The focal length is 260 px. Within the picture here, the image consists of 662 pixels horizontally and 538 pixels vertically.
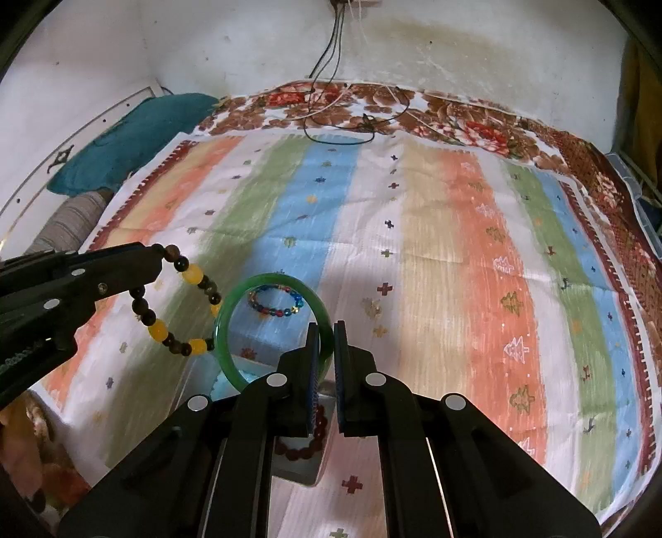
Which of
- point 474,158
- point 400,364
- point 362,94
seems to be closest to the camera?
point 400,364

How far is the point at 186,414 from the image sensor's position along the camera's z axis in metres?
0.06

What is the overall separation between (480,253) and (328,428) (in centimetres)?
31.8

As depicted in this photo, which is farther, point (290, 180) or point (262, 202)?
point (290, 180)

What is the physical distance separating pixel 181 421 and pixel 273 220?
37.7 centimetres

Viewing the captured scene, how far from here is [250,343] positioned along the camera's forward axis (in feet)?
0.91

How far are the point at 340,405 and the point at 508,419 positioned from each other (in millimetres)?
262

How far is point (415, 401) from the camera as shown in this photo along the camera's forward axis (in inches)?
2.71

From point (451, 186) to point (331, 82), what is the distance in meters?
0.63

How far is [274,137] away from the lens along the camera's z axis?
2.011 ft

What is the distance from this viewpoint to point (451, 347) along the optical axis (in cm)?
25.9

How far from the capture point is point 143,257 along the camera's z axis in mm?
99

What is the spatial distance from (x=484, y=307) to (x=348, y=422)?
295mm

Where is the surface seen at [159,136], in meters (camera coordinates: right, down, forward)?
(-0.566, -0.443, 0.617)

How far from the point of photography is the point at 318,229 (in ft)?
1.25

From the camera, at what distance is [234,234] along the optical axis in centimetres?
39.0

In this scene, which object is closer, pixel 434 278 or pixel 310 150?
pixel 434 278

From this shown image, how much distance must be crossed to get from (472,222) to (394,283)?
0.20m

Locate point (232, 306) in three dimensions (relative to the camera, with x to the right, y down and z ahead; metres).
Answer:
(-0.052, 0.019, 0.128)

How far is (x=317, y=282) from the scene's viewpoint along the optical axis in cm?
32.5

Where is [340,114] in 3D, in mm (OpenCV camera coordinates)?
(30, -474, 673)

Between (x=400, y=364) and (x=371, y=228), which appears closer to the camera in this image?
(x=400, y=364)

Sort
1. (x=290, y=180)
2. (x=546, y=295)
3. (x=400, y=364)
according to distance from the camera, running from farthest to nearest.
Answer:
(x=290, y=180) → (x=546, y=295) → (x=400, y=364)
